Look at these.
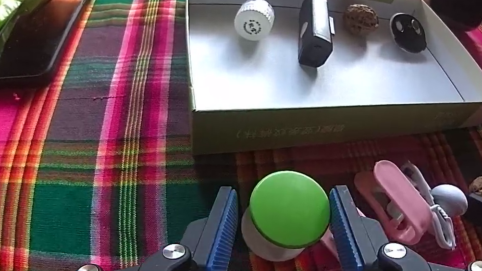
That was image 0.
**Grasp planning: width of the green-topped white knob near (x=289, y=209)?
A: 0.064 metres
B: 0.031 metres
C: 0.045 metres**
B

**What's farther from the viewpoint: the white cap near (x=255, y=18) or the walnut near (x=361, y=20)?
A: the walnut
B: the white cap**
A

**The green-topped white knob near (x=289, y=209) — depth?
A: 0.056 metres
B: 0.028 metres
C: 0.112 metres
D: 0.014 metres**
C

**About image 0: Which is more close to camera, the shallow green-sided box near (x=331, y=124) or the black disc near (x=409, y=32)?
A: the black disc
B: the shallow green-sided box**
B

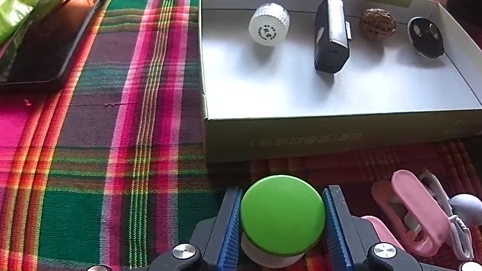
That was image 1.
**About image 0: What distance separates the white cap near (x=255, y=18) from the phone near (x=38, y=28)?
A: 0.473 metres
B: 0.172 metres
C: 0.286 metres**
B

